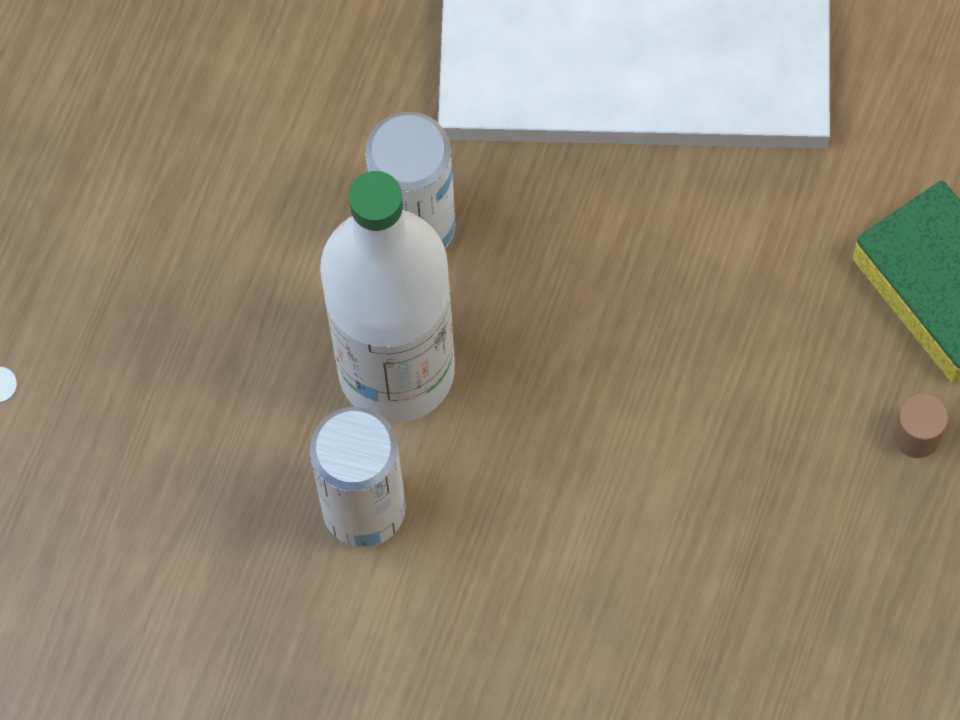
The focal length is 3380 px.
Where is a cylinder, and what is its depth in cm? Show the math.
Position in the image: (920, 425)
Endpoints: (898, 418), (943, 433)
Span in pixels = √((943 − 898)² + (433 − 418)²) = 47 px
Physical span ≈ 2.9 cm
Distance from the camera = focal length × physical span / span in pixels = 3380 × 2.9 / 47 = 208.6 cm
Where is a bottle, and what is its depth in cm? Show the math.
Position in the image: (388, 304)
Endpoints: (326, 306), (448, 286)
Span in pixels = √((448 − 326)² + (306 − 286)²) = 124 px
Physical span ≈ 7.4 cm
Distance from the camera = focal length × physical span / span in pixels = 3380 × 7.4 / 124 = 201.7 cm
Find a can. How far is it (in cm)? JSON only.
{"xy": [417, 167], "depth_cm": 209.6}
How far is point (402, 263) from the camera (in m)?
1.97
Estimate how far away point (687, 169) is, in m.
2.24
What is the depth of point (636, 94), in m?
2.23
